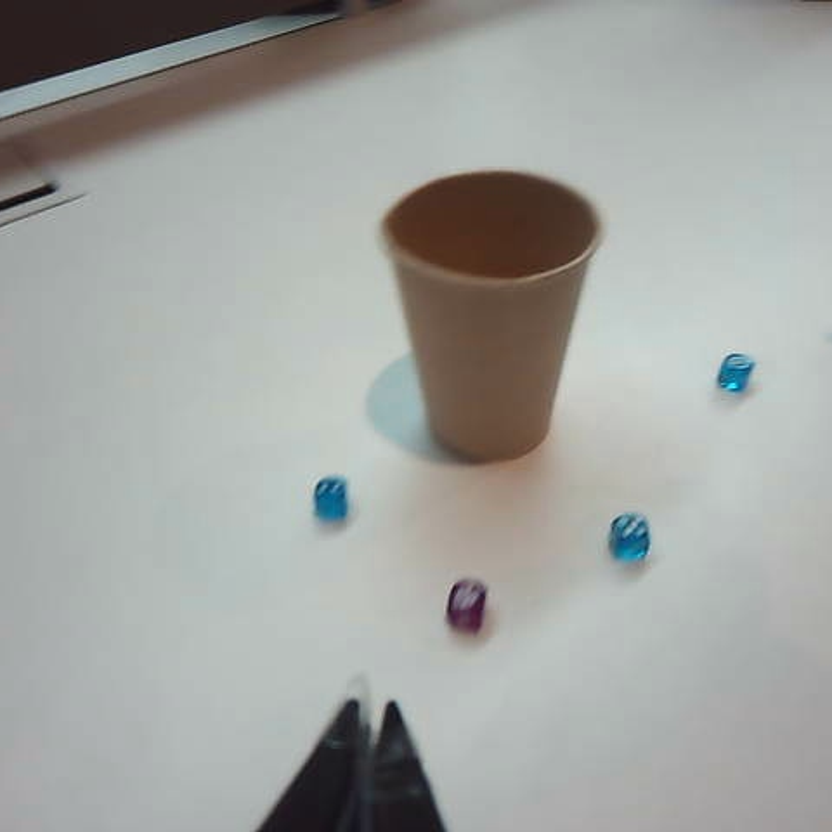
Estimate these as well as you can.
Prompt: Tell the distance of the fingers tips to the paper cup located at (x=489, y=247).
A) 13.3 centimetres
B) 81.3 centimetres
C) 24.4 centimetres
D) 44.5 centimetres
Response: C)

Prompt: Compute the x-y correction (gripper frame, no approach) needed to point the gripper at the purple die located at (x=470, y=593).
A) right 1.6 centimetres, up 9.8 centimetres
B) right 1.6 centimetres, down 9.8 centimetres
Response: B)

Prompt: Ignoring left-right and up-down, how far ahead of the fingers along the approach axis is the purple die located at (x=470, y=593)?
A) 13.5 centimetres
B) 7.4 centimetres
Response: A)

